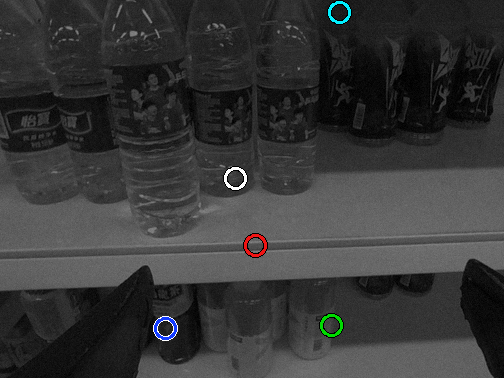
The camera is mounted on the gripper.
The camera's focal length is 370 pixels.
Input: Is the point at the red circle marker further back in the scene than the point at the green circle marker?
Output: No
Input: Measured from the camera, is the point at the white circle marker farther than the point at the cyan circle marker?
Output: No
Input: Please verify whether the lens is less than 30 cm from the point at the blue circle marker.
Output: No
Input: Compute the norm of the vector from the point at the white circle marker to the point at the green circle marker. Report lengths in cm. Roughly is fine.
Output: 28 cm
